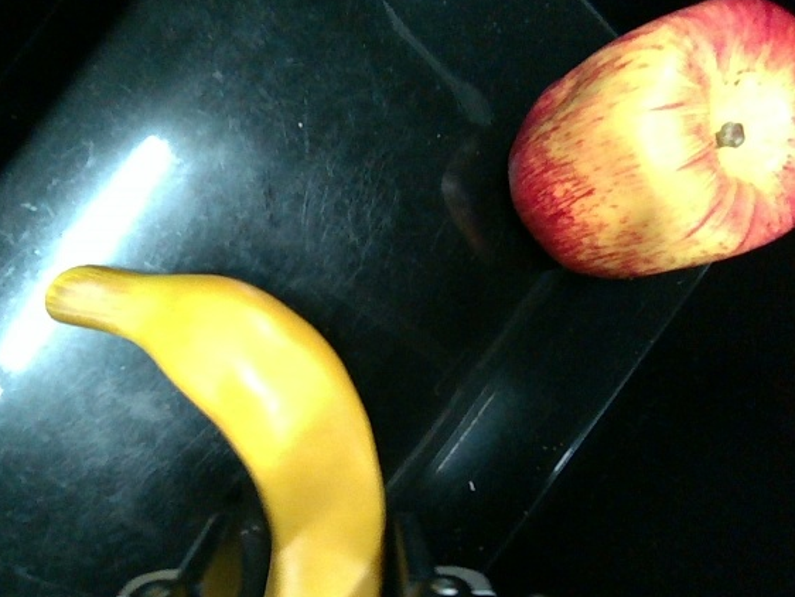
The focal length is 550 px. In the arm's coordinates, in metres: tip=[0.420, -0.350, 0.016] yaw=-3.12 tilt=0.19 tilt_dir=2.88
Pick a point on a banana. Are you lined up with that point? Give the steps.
Banana: at (249, 361)
Where the gripper would land: (318, 543)
Gap right in the picture: about -0.018 m
Gap up in the picture: about 0.058 m
Picture right, in the arm's axes = (cos(yaw), sin(yaw)) = (cos(-3.12), sin(-3.12)) = (-1.000, -0.022)
Picture up, in the arm's axes = (-sin(yaw), cos(yaw)) = (0.022, -1.000)
Move = gap right * picture right + gap up * picture up = -0.018 * (-1.000, -0.022) + 0.058 * (0.022, -1.000) = (0.019, -0.058) m
Target = tip + move = (0.420, -0.350) + (0.019, -0.058) = (0.439, -0.408) m
Distance to move = sqrt(0.019^2 + (-0.058)^2) = 0.061 m
Lined up (within 0.02 m)? 0.061 >= 0.02, so no
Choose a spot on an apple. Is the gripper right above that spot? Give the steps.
Apple: at (654, 163)
Where the gripper would land: (318, 543)
Gap right in the picture: about 0.077 m
Gap up in the picture: about 0.105 m
Picture right, in the arm's axes = (cos(yaw), sin(yaw)) = (cos(-3.12), sin(-3.12)) = (-1.000, -0.022)
Picture up, in the arm's axes = (-sin(yaw), cos(yaw)) = (0.022, -1.000)
Move = gap right * picture right + gap up * picture up = 0.077 * (-1.000, -0.022) + 0.105 * (0.022, -1.000) = (-0.075, -0.107) m
Target = tip + move = (0.420, -0.350) + (-0.075, -0.107) = (0.345, -0.457) m
Distance to move = sqrt((-0.075)^2 + (-0.107)^2) = 0.131 m
Lined up (within 0.02 m)? 0.131 >= 0.02, so no
